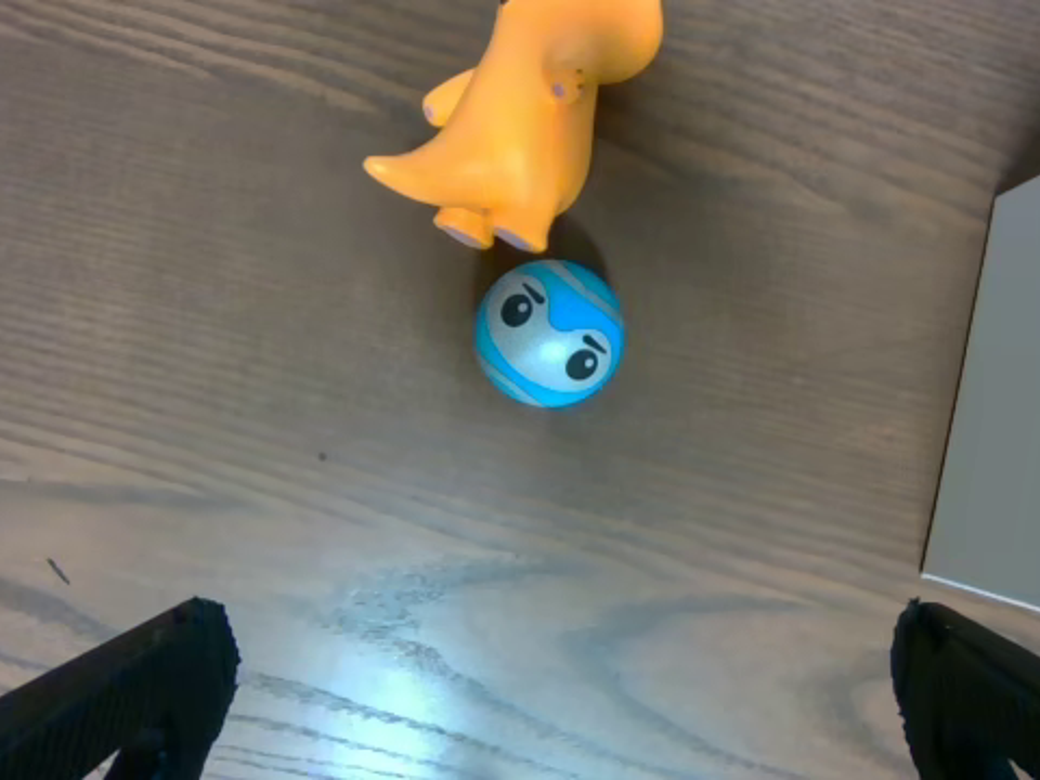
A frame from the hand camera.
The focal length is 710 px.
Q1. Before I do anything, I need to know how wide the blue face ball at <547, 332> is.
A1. About 5.6 cm

